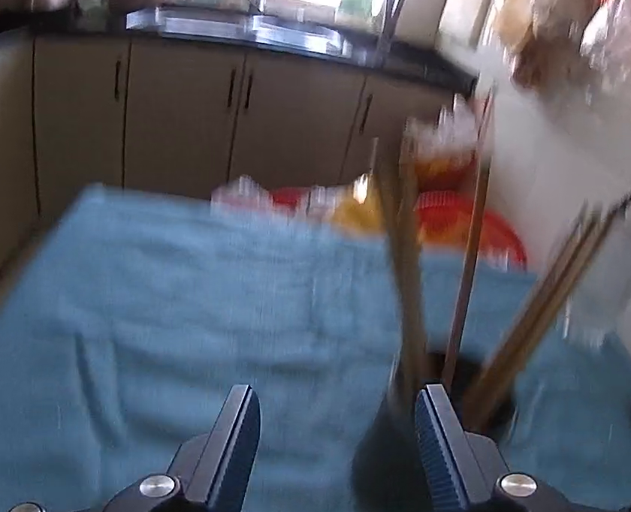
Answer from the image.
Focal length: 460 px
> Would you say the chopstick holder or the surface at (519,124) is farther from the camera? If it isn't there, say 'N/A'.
The more distant is the surface at (519,124).
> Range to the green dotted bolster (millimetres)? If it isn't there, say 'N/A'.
N/A
